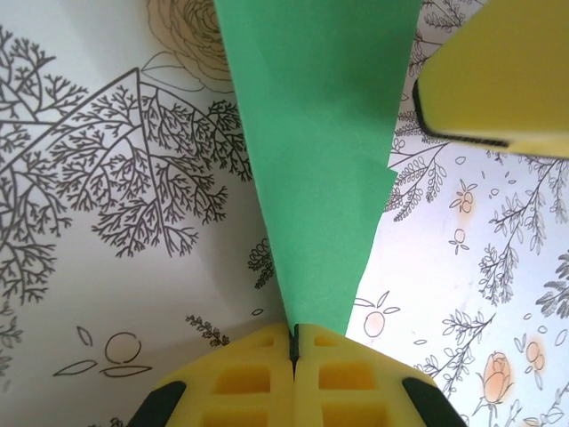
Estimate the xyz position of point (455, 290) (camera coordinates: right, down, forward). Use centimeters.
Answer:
(6.3, 2.9, 13.0)

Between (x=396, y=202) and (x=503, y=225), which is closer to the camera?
(x=396, y=202)

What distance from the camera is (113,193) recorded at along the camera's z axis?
82 mm

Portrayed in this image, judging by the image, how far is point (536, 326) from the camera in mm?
150

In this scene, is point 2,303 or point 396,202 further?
point 396,202

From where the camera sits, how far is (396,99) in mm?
122

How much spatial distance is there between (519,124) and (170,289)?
0.082 m

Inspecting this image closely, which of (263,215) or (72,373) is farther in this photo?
(263,215)

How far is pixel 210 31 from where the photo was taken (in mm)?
97

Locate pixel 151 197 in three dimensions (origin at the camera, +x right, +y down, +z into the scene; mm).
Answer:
(-34, -4, 86)

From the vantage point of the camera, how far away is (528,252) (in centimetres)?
15.3

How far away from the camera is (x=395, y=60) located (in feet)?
0.406

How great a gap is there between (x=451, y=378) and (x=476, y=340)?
0.064 ft

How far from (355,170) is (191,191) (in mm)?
51

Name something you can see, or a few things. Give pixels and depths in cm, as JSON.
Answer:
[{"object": "paper", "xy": [320, 178], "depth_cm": 10.3}]

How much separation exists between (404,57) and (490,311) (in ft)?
0.343

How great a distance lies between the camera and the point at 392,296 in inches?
4.57

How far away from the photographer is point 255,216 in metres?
0.097
